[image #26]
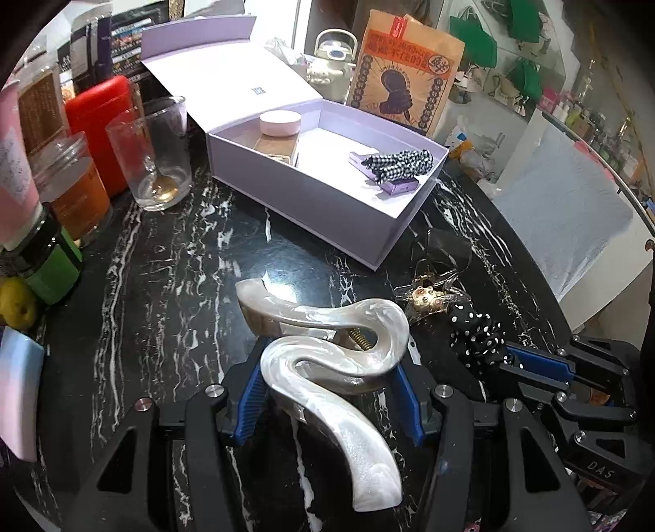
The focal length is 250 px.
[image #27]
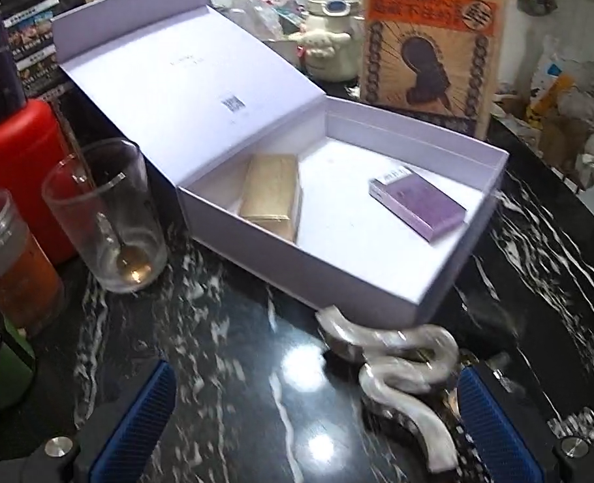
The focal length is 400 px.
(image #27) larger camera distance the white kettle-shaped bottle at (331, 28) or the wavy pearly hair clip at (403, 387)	The white kettle-shaped bottle.
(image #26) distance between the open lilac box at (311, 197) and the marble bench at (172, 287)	14 cm.
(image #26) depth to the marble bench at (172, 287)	18 cm.
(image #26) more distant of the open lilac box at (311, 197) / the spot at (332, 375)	The open lilac box at (311, 197).
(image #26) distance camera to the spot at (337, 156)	32 cm.
